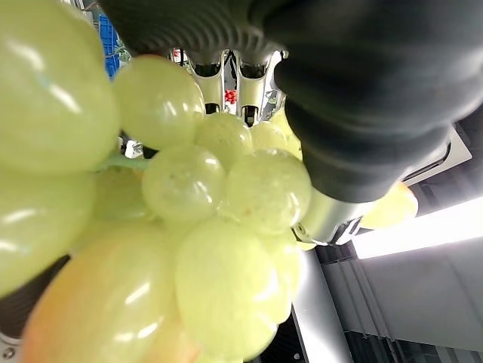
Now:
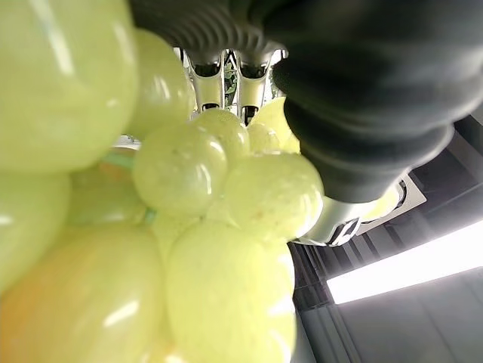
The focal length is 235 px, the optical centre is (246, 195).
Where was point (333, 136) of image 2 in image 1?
on the gripper
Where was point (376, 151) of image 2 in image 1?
on the gripper
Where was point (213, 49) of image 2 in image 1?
on the gripper
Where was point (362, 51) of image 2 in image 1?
on the gripper
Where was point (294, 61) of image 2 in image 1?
on the gripper
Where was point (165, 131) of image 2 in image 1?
moved
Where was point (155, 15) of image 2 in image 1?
on the gripper
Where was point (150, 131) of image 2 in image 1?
moved
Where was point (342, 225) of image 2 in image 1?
on the gripper
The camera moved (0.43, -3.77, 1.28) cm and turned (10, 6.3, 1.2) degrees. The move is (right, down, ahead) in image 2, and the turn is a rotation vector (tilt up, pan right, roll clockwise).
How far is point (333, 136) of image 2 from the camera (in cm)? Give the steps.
Match in image 1: it moves with the camera, so can't triangulate
Estimated depth ≈ 6.8 cm
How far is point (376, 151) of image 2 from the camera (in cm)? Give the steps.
Match in image 1: it moves with the camera, so can't triangulate
Estimated depth ≈ 6.7 cm
